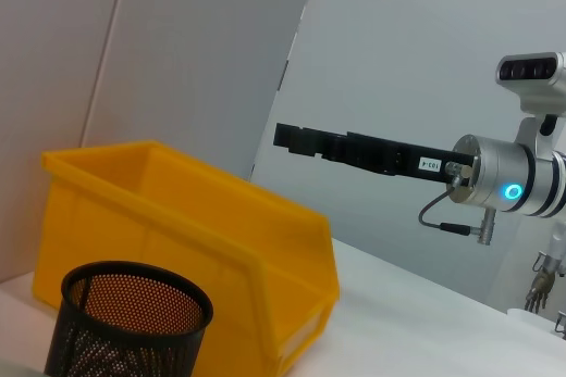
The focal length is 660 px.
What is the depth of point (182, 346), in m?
0.355
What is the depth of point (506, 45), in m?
0.892
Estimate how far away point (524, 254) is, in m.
2.657
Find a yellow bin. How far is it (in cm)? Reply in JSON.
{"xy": [197, 254], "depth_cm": 45.9}
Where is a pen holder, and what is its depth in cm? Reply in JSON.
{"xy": [136, 347], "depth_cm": 34.0}
